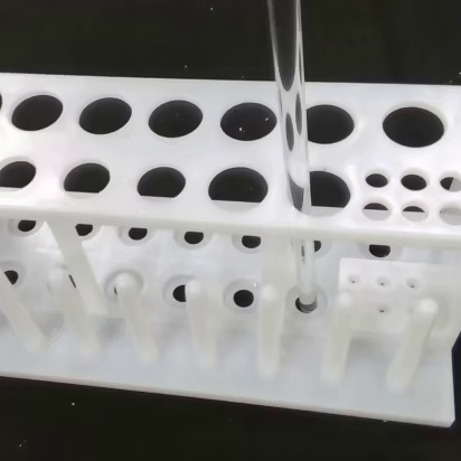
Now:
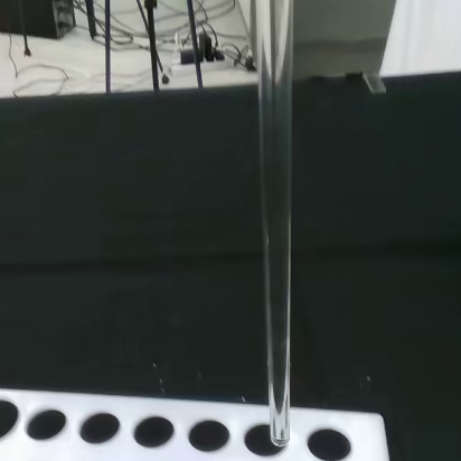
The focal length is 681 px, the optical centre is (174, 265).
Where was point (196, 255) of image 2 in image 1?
out of view
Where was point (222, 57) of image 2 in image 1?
out of view
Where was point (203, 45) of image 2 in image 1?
out of view
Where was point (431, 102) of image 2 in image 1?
out of view
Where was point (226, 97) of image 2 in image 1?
out of view
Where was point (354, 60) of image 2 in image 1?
out of view
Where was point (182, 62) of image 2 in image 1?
out of view
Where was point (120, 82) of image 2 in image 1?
out of view
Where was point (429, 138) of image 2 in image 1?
out of view
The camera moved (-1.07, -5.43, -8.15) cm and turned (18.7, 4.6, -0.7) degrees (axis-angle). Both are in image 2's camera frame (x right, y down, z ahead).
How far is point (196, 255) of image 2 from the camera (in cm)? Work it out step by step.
Match in image 1: out of view, so can't triangulate
Depth: about 60.0 cm
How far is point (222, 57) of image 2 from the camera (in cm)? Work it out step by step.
Match in image 1: out of view, so can't triangulate
Depth: about 263.6 cm
